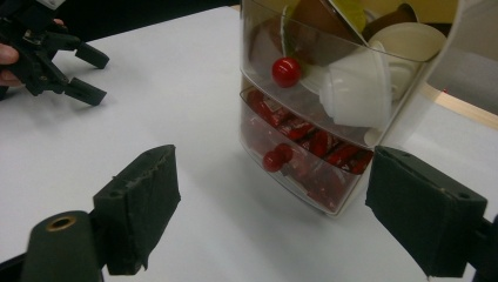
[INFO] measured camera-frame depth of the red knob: 15.6 cm
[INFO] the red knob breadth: 1.8 cm
